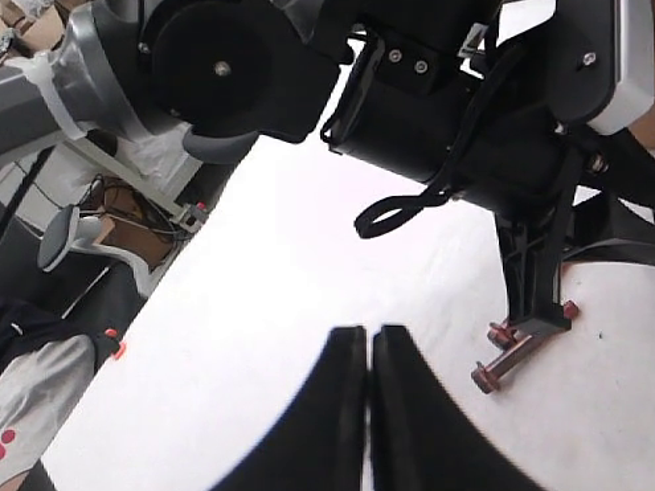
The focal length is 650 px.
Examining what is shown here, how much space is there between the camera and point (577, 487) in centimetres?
31.9

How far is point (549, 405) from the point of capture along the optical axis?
35.1cm

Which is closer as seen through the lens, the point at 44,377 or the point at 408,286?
the point at 408,286

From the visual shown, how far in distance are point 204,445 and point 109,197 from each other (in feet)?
6.49

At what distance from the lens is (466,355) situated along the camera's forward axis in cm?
40.4

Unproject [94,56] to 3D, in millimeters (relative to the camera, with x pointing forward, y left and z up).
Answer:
(245, 87, 71)

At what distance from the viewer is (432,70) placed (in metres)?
0.24

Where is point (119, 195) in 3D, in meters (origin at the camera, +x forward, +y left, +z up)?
(2.393, 0.747, 0.184)

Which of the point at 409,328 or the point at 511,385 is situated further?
the point at 409,328

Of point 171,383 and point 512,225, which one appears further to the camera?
point 171,383

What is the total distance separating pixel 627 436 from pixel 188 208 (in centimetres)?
225.7

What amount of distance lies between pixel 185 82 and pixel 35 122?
2.81 inches

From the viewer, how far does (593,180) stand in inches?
10.83

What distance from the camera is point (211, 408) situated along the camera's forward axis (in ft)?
1.81

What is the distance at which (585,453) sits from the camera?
0.33m

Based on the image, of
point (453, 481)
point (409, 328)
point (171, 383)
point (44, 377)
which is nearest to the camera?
point (453, 481)

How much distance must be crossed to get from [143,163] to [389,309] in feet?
6.93

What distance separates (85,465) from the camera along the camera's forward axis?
2.088ft

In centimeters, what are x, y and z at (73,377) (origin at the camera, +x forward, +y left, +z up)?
(131.6, 48.7, -25.2)

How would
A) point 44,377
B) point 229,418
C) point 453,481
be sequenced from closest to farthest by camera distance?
1. point 453,481
2. point 229,418
3. point 44,377

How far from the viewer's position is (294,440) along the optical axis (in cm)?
8.3

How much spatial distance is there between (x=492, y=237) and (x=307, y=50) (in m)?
0.24

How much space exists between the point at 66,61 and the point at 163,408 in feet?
1.34
